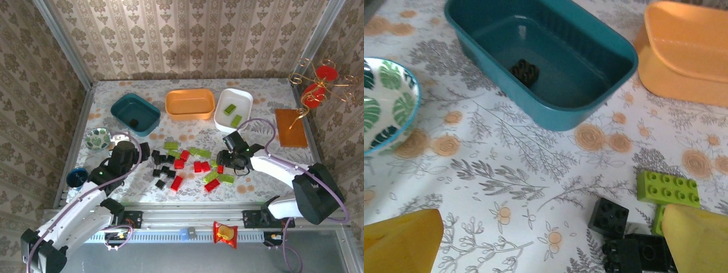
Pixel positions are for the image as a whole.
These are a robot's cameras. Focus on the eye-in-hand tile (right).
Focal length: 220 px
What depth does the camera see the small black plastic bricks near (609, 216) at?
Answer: Estimated at 8.8 inches.
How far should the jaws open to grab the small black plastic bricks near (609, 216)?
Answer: It measures about 1.4 inches.
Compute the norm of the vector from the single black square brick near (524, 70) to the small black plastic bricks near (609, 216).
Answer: About 8.2 inches, straight-line.
